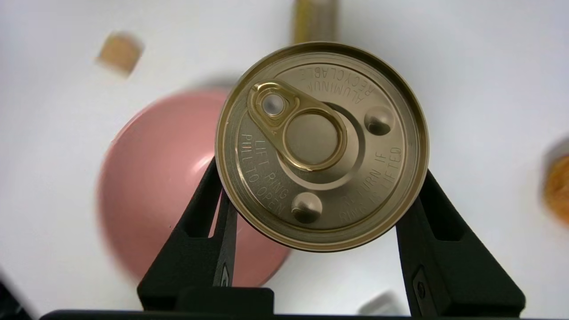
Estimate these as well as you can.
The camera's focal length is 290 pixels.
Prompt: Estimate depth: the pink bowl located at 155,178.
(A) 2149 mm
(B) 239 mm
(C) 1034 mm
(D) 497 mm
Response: (B) 239 mm

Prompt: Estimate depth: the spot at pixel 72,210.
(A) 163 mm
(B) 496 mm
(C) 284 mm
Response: (C) 284 mm

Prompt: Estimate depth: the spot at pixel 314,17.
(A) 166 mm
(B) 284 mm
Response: (B) 284 mm

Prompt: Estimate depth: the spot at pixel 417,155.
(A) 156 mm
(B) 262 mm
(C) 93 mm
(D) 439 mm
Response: (C) 93 mm

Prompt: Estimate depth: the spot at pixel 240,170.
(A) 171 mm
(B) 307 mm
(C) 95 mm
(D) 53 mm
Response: (C) 95 mm

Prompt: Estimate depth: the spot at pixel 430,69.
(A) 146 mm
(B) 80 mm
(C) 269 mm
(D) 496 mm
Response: (C) 269 mm

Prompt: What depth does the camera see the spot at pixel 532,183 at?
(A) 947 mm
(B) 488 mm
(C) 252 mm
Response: (C) 252 mm

